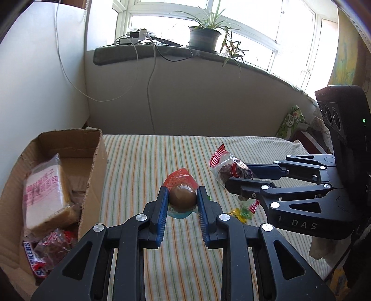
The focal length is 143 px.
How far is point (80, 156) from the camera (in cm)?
22.0
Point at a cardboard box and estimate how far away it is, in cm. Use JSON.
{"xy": [92, 167], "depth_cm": 14.6}
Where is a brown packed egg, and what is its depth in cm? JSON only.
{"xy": [182, 196], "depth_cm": 11.3}
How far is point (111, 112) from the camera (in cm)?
57.6
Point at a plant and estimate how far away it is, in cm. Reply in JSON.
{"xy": [204, 37], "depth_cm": 44.5}
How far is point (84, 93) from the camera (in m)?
0.46
